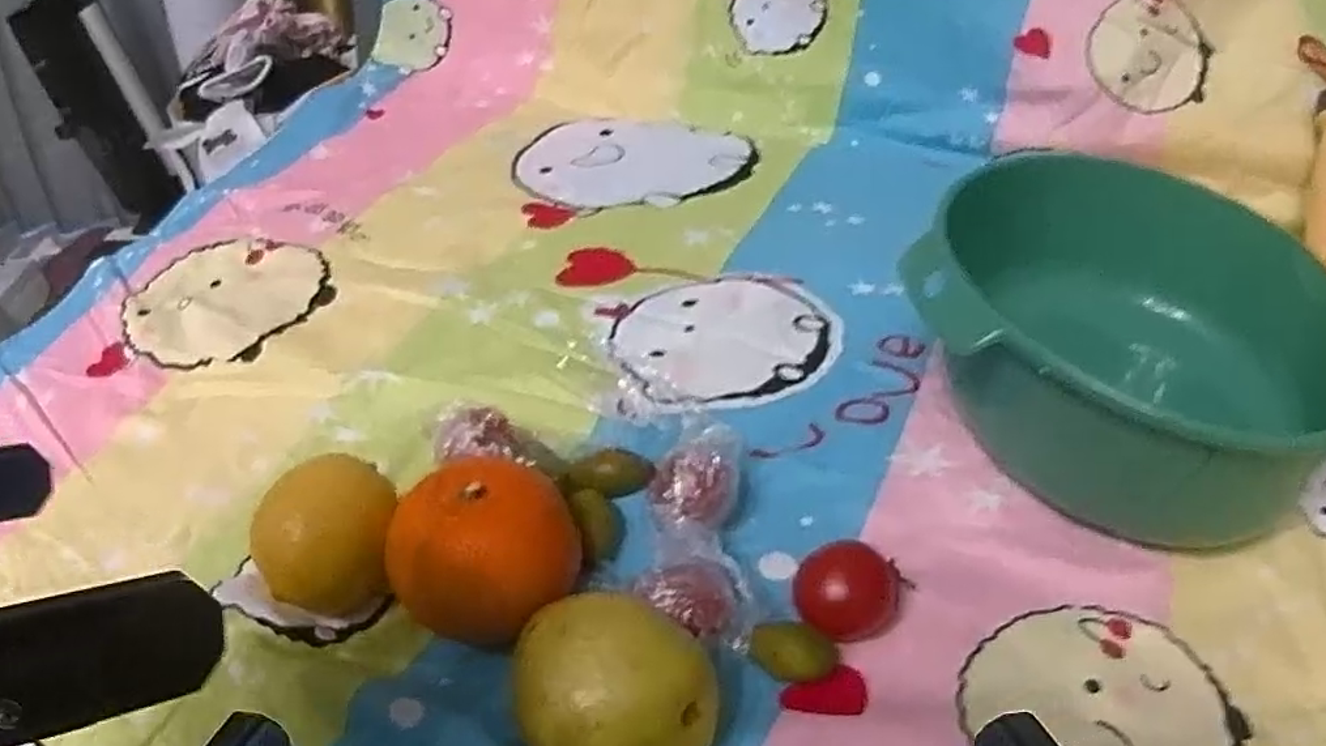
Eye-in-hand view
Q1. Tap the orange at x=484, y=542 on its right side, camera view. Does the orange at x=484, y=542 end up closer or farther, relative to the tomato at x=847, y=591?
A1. farther

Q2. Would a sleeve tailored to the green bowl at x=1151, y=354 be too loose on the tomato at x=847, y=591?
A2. yes

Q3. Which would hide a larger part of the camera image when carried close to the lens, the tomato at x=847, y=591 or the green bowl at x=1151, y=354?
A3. the green bowl

